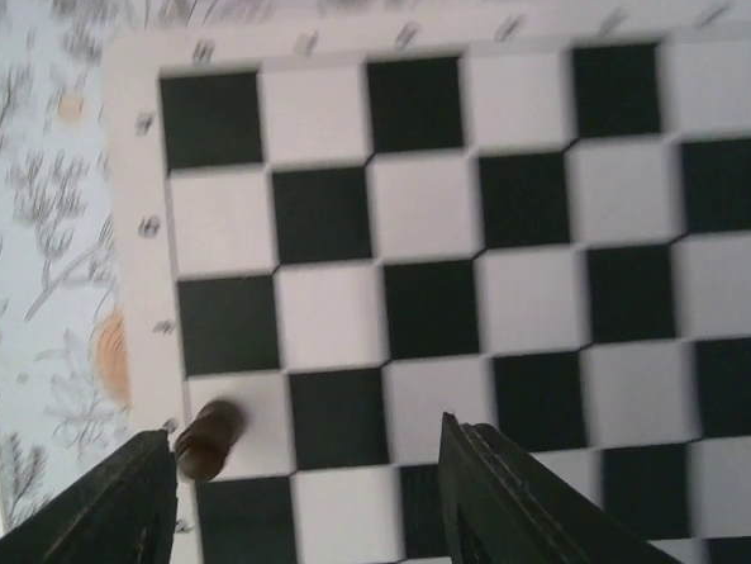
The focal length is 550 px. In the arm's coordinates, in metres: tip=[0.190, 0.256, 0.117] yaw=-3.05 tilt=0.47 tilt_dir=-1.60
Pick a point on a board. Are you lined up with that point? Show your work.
Board: pixel (483, 212)
Where the gripper would land: (307, 363)
Error right in the image ≈ 0.065 m
Error up in the image ≈ 0.054 m
Image right, in the arm's axes = (cos(yaw), sin(yaw)) = (cos(-3.05), sin(-3.05)) = (-0.996, -0.091)
Image up, in the arm's axes = (-sin(yaw), cos(yaw)) = (0.091, -0.996)
Move = error right × image right + error up × image up = 0.065 × (-0.996, -0.091) + 0.054 × (0.091, -0.996) = (-0.060, -0.060) m
Goal = tip + move = (0.190, 0.256) + (-0.060, -0.060) = (0.130, 0.196) m
Distance to move = √((-0.060)² + (-0.060)²) = 0.085 m
Lined up (within 0.02 m)? 0.085 ≥ 0.02, so no
